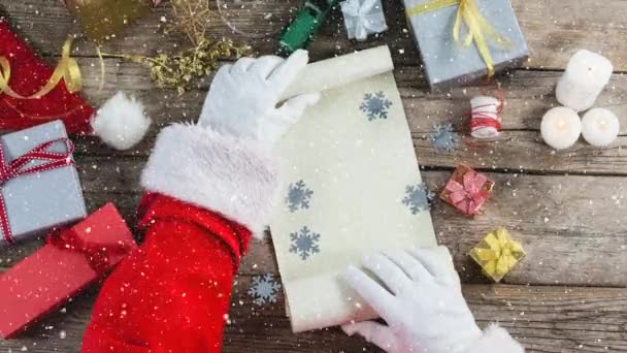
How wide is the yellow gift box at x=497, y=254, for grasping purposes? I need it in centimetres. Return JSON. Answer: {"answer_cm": 5.6}
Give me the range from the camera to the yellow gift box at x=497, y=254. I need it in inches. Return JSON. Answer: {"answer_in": 65.3}
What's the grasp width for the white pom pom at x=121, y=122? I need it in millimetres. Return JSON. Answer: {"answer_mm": 72}
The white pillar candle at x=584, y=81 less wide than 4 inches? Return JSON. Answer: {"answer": true}
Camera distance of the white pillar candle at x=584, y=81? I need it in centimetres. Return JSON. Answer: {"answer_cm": 165.7}
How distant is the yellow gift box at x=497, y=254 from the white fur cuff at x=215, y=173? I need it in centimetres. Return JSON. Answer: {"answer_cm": 39.8}
